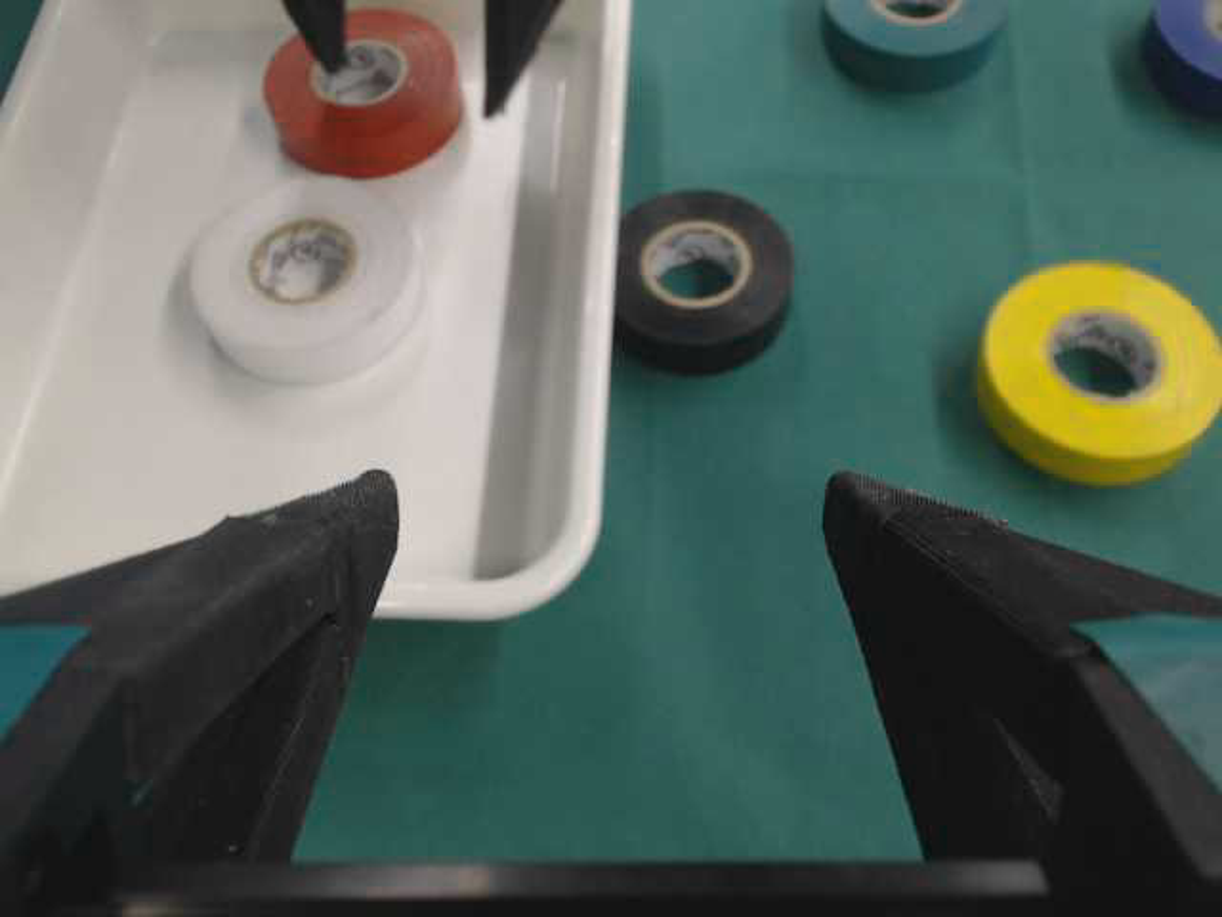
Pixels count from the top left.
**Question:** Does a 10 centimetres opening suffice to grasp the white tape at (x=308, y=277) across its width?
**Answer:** Yes

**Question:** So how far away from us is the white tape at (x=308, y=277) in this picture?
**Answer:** About 43.0 centimetres.

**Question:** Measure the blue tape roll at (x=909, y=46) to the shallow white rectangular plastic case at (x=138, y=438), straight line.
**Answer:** ~31.6 centimetres

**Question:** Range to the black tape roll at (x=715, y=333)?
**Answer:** The depth is 40.0 centimetres.

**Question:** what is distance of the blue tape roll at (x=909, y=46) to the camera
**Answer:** The camera is 46.0 centimetres from the blue tape roll at (x=909, y=46).

